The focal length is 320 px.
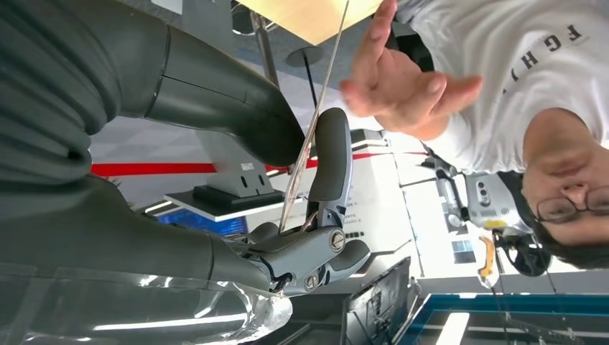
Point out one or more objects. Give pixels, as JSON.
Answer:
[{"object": "thin card", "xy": [296, 177]}]

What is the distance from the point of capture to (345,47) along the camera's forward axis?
2.640 meters

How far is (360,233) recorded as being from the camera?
645.0cm
